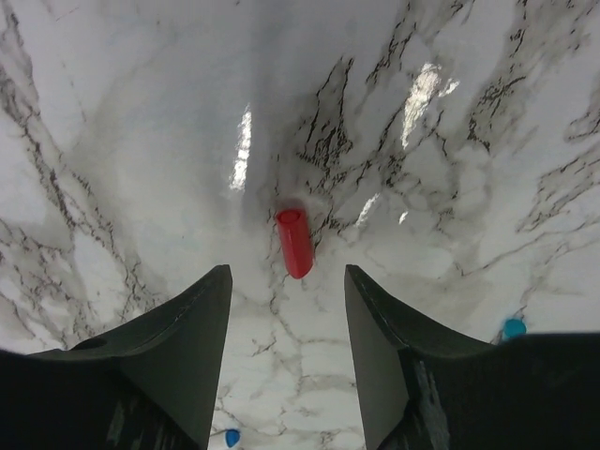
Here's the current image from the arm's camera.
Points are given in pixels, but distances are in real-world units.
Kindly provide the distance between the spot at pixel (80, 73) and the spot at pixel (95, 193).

Estimated: 2.1 in.

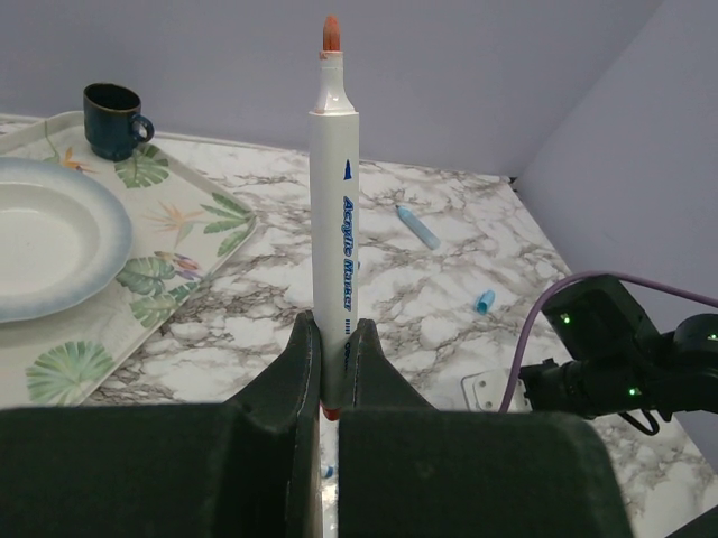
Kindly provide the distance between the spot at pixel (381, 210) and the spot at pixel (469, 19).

Estimated: 12.9 in.

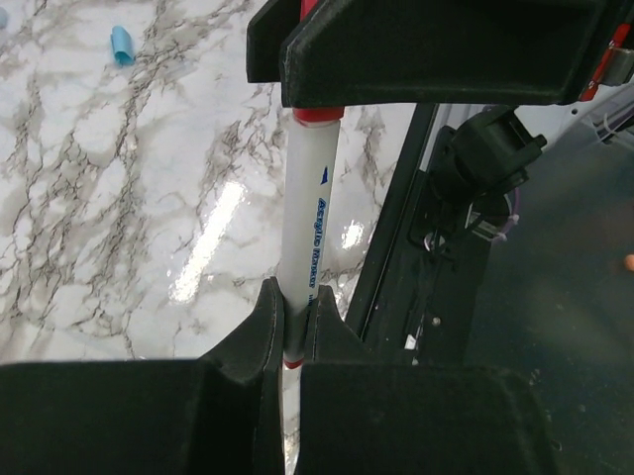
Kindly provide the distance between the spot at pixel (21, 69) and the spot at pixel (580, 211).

Estimated: 29.9 in.

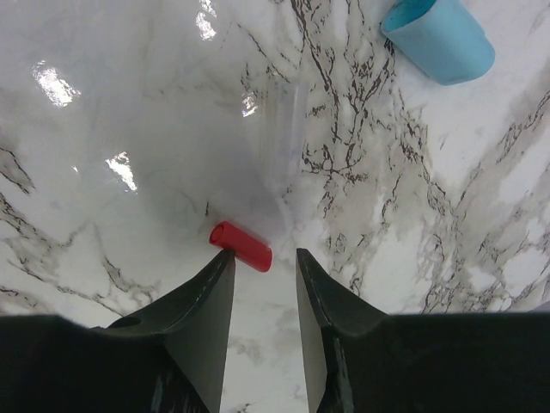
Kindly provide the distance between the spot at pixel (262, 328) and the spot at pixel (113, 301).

Estimated: 3.4 in.

